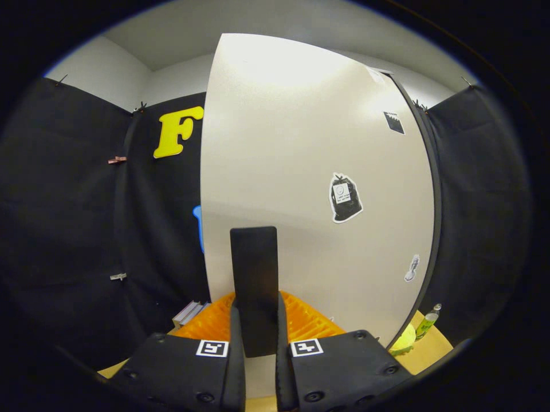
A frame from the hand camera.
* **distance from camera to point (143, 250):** 75 cm
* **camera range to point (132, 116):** 82 cm
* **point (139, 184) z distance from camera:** 78 cm
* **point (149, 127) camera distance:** 81 cm
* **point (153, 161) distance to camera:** 79 cm
